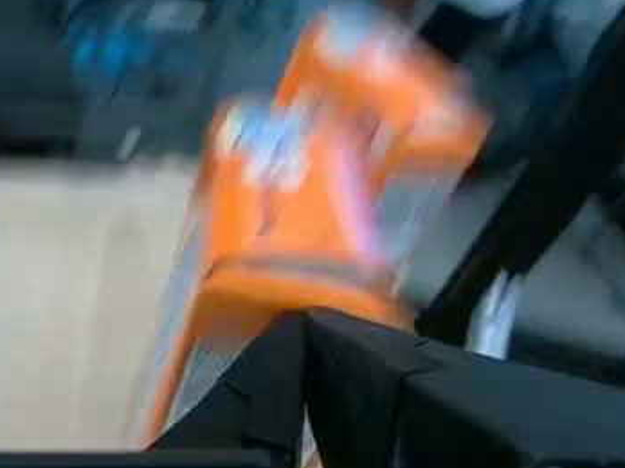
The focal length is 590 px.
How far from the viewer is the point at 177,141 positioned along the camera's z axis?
6.065ft

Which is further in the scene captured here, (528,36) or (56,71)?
(528,36)

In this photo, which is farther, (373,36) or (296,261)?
(373,36)

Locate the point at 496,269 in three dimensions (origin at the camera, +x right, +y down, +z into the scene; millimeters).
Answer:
(125, 24, 418)

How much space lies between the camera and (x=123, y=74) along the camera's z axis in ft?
6.590

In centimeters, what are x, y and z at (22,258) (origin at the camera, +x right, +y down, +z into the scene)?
(-12.6, 1.1, 24.0)

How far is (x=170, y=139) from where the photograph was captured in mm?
1844

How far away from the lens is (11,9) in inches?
14.65

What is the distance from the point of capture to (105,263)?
25.6 cm

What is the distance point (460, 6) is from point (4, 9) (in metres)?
1.911

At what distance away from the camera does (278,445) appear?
6.1 cm

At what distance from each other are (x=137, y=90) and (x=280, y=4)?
1599mm

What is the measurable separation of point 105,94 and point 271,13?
5.122 ft

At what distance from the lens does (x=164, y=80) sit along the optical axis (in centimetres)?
210.5

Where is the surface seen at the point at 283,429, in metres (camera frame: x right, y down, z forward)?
(-0.003, 0.022, 0.065)

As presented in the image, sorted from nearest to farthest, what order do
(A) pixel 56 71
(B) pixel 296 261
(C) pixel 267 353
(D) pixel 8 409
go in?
1. (C) pixel 267 353
2. (B) pixel 296 261
3. (D) pixel 8 409
4. (A) pixel 56 71

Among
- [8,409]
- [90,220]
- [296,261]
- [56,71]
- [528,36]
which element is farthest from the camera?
[528,36]

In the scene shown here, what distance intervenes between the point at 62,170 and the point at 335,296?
327mm

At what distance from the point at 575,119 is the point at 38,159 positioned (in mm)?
334

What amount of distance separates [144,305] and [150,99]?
185.8cm

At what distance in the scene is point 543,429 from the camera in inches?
2.03

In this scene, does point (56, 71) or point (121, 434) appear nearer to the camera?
point (121, 434)

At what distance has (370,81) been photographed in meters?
0.196
